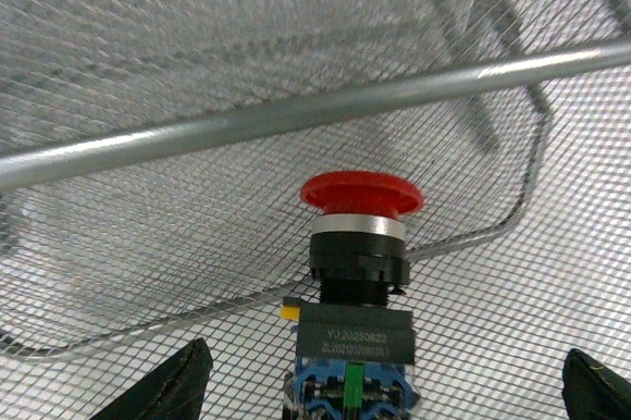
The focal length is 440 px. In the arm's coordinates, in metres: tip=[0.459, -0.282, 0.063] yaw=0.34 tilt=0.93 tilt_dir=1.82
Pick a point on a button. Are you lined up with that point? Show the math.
Button: at (354, 313)
Spot straight below the gripper: (370, 351)
Error right in the image ~ -0.004 m
Error up in the image ~ 0.010 m
Image right, in the arm's axes = (cos(yaw), sin(yaw)) = (cos(0.34), sin(0.34)) = (0.943, 0.333)
Image up, in the arm's axes = (-sin(yaw), cos(yaw)) = (-0.333, 0.943)
Move = error right * image right + error up * image up = -0.004 * (0.943, 0.333) + 0.010 * (-0.333, 0.943) = (-0.007, 0.008) m
Target = tip + move = (0.459, -0.282) + (-0.007, 0.008) = (0.452, -0.274) m
Length of the move = sqrt((-0.007)**2 + 0.008**2) = 0.011 m
Lined up (within 0.02 m)? 0.011 < 0.02, so yes
